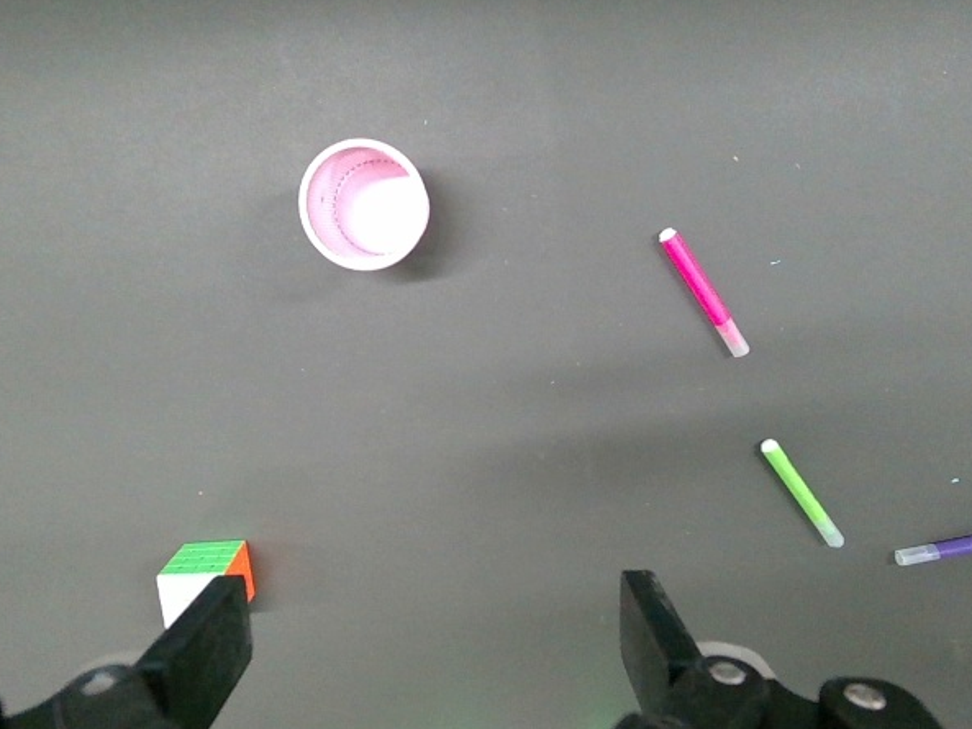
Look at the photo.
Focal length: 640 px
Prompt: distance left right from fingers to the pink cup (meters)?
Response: 0.087 left

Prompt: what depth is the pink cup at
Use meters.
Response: 0.528

